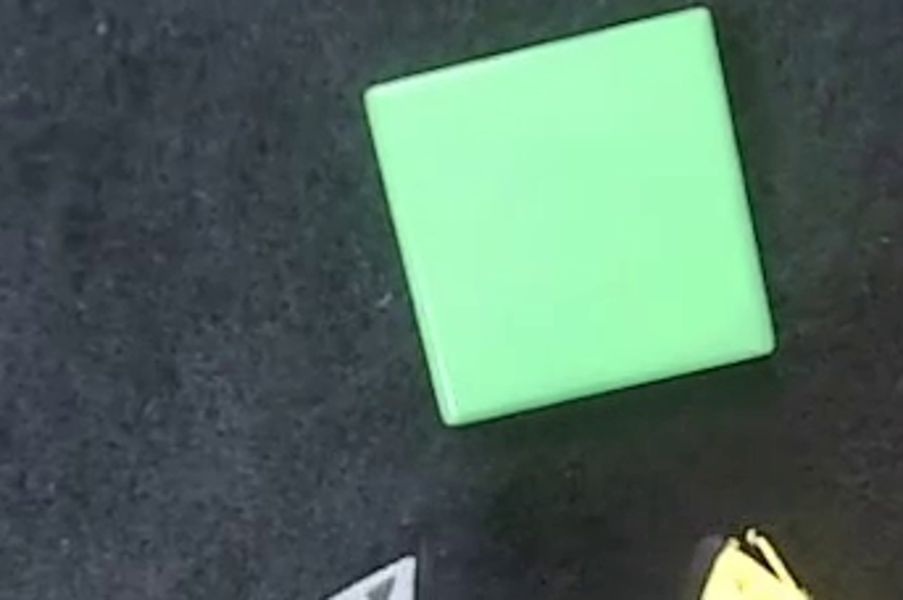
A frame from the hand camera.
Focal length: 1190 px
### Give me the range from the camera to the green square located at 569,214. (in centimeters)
11.9

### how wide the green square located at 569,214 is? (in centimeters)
3.5

